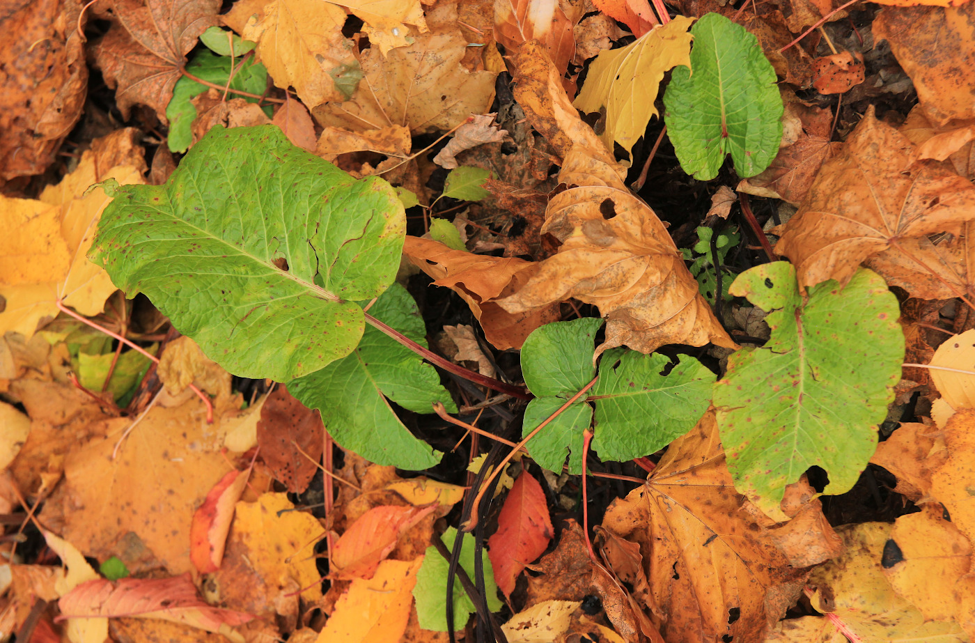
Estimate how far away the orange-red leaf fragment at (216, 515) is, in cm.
107.1
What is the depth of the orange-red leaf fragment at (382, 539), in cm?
101.3
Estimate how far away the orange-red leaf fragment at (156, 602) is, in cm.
108.2
